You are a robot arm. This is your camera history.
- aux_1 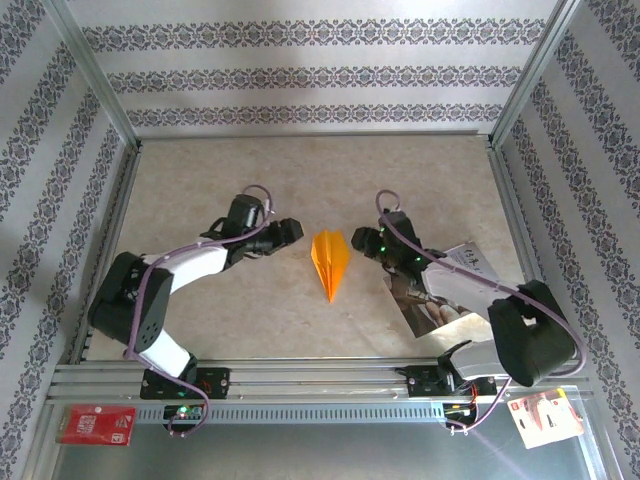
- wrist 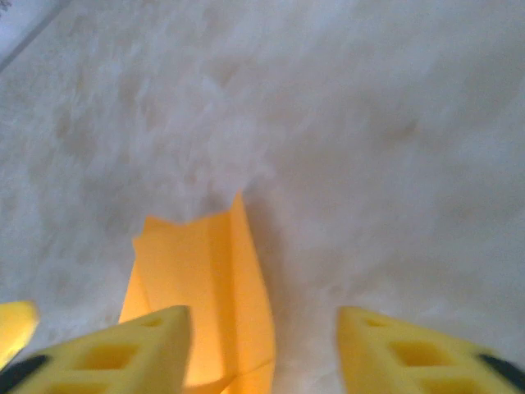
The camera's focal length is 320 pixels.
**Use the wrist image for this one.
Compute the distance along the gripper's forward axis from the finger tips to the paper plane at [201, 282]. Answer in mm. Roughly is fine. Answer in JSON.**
{"estimate_mm": 86}

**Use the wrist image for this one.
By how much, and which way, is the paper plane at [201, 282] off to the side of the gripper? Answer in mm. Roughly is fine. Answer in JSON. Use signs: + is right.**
{"right_mm": -37}

